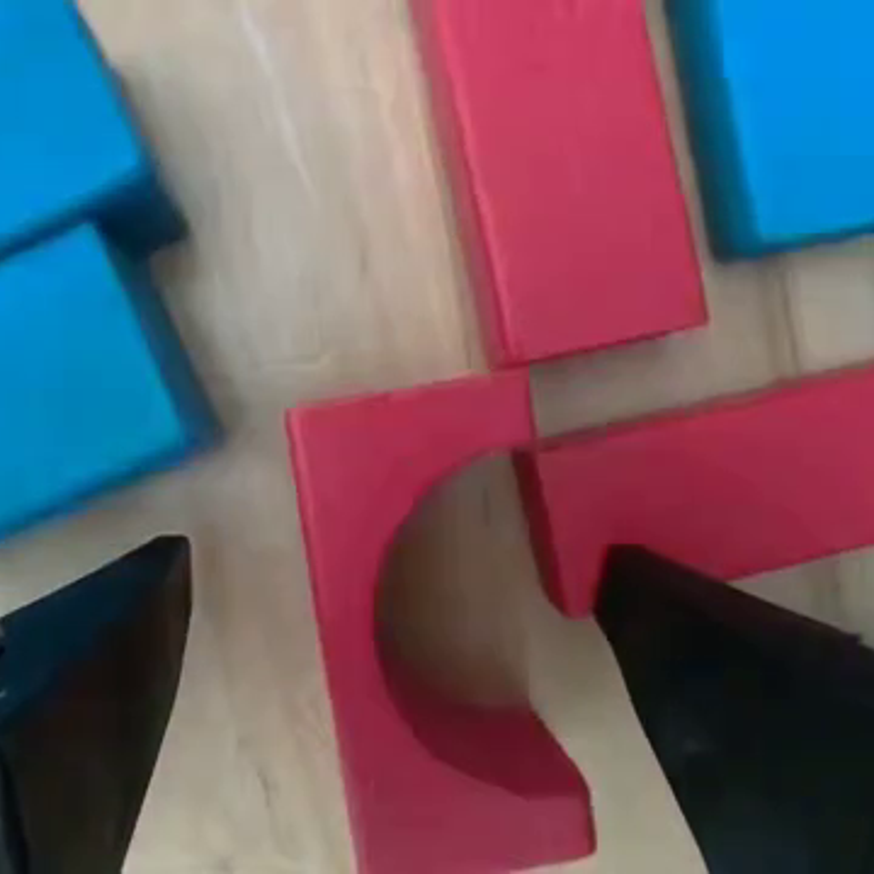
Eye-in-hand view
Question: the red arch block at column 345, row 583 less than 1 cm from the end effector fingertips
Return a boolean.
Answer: false

